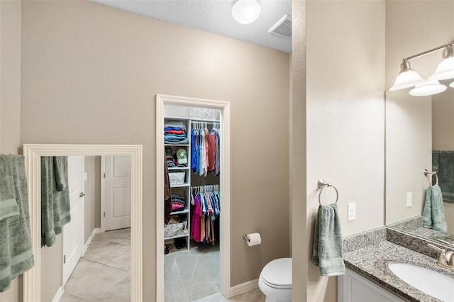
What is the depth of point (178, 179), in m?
2.97
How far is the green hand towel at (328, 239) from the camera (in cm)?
114.6
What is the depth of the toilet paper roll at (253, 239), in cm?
214.6
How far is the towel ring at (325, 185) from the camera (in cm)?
121.2
